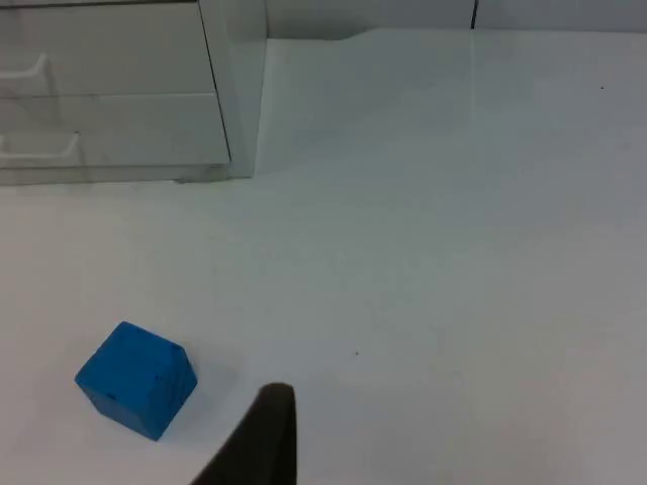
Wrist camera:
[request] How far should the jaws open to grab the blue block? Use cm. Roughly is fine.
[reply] About 7 cm.
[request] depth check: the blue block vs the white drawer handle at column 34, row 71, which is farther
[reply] The white drawer handle sits farther back.
